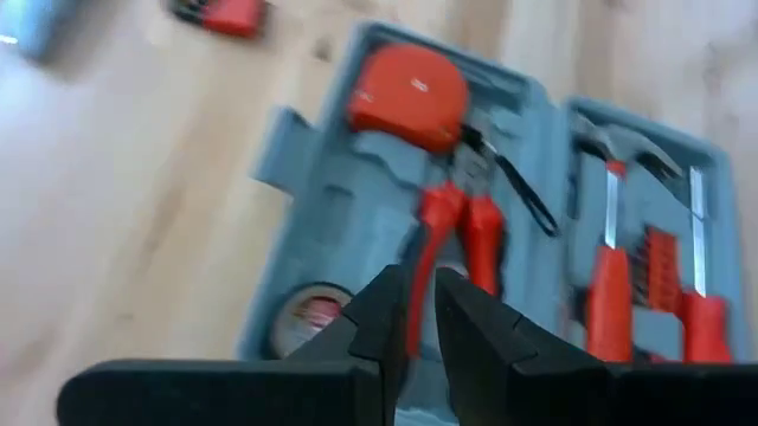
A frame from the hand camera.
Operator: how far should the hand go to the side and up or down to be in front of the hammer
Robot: Right 0.132m, up 0.018m.
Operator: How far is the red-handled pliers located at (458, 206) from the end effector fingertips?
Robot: 0.102m.
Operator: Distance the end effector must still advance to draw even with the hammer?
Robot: 0.142m.
